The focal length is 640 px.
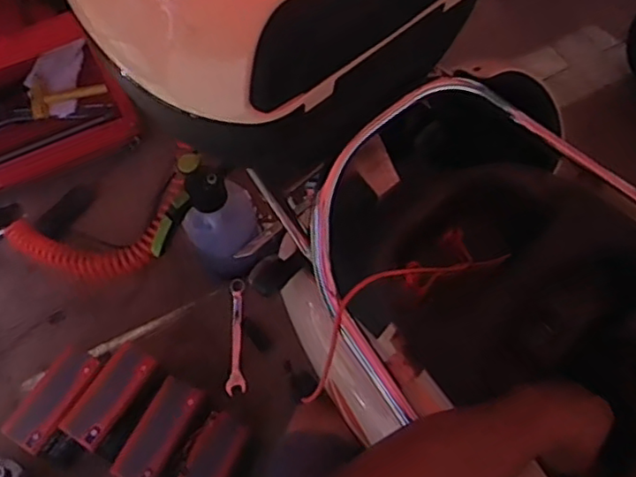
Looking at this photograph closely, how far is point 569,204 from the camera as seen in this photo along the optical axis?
60.2 centimetres

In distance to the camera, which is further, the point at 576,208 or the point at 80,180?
the point at 80,180

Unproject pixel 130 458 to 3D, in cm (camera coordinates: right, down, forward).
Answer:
(-30.0, 35.1, 101.7)

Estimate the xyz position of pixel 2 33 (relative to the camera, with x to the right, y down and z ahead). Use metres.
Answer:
(-0.604, -0.393, 1.219)

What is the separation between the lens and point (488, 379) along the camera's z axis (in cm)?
59.1

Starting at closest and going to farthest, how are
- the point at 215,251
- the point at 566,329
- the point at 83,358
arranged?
the point at 566,329
the point at 83,358
the point at 215,251

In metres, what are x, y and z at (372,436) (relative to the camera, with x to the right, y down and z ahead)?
(0.053, 0.195, 0.626)

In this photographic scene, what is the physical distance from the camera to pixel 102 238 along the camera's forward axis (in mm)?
1406

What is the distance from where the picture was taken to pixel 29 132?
142.5 centimetres

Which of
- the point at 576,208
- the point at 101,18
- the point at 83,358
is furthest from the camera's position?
the point at 83,358

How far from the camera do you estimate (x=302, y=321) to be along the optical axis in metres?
0.759

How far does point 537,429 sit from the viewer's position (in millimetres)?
477

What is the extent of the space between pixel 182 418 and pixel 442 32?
73.8cm

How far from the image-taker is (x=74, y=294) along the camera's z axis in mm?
1292

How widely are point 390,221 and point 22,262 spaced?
0.975 m

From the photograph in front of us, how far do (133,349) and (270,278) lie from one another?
0.500 metres

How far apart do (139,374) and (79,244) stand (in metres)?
0.446

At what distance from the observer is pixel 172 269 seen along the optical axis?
4.306 ft

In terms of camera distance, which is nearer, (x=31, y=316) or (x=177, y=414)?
(x=177, y=414)

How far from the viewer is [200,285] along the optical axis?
1.322 m

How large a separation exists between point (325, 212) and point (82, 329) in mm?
883

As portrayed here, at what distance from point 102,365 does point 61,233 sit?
43.6cm

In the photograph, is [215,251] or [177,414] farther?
[215,251]
